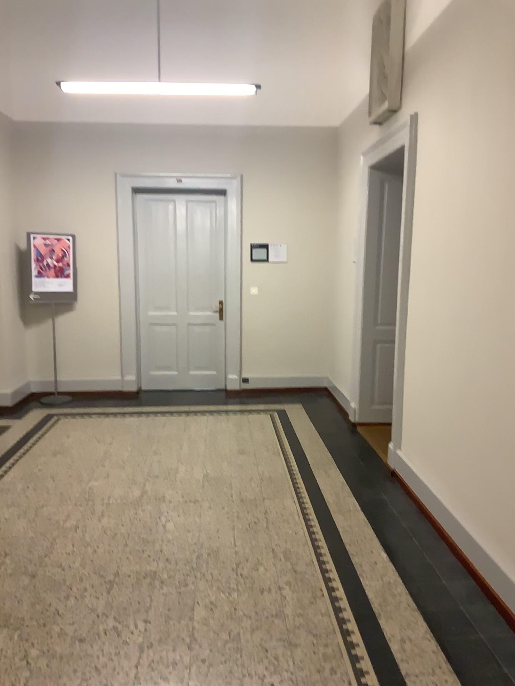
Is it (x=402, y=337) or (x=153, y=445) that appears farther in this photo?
(x=153, y=445)

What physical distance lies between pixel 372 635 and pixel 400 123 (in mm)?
3236

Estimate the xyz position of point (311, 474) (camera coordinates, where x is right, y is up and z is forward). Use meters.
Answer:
(0.39, -1.00, 4.09)

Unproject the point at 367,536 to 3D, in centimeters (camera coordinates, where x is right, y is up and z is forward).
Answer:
(62, -112, 319)

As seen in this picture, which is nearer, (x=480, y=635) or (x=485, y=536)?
(x=480, y=635)

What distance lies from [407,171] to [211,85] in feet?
5.95

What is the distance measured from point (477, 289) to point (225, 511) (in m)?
1.95

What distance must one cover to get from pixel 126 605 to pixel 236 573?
55 cm

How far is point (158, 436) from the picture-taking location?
4.94m

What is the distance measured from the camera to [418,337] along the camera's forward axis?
373 centimetres

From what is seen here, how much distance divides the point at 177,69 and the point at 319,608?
3659mm

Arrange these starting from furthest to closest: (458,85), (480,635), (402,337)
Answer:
(402,337) → (458,85) → (480,635)

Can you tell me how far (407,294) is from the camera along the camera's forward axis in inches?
148

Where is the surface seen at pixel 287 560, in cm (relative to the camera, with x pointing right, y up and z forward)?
(16, -116, 294)

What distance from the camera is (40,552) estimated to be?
302 cm

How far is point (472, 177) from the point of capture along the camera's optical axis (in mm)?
2932

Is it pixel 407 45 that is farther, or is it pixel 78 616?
pixel 407 45

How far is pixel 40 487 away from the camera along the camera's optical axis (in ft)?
12.6

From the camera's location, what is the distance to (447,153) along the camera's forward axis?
3.24 m

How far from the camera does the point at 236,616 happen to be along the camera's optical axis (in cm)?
247

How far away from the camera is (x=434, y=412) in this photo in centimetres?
342

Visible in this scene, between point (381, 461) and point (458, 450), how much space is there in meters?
1.41

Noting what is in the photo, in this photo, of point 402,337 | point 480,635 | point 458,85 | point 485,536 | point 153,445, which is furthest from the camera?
point 153,445
